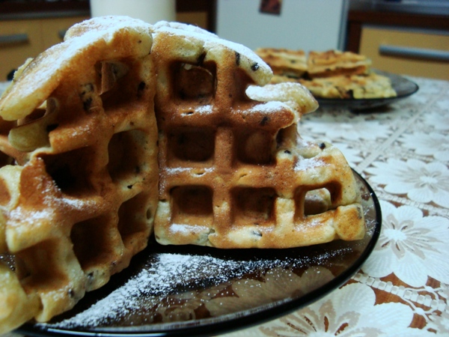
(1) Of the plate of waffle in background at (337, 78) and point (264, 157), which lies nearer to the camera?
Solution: Point (264, 157).
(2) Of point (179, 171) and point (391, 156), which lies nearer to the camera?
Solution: Point (179, 171).
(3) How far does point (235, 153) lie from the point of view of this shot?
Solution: 42.9 centimeters.
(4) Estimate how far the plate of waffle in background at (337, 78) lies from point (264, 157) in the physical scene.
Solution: 34.0 centimeters.
